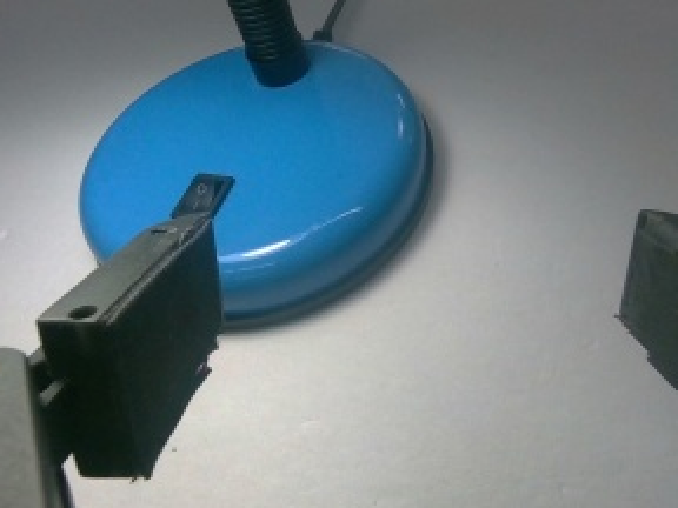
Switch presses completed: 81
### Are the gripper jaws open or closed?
Open

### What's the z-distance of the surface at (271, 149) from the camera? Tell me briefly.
About 19.5 cm from the camera.

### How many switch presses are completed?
81 switch presses have been completed.

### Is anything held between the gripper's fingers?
No, nothing is held

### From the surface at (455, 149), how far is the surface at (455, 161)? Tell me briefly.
roughly 0.7 cm

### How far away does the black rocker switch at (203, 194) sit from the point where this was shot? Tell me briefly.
The black rocker switch at (203, 194) sits about 18.5 cm away.

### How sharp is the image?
The image is slightly soft and grainy.

